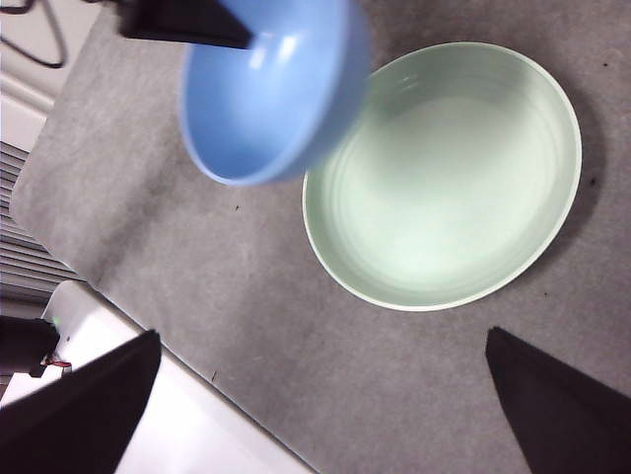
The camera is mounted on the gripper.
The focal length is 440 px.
Input: Drag the green plate seen at [448, 188] horizontally toward the nearest side edge of the frame. Which of its sides is at the back, right or left?
Options: left | right
Output: left
Input: Suppose you stand behind the camera facing the same way. Which shoulder, left or right, is the green plate seen at [448, 188] farther from?
Options: right | left
Output: left
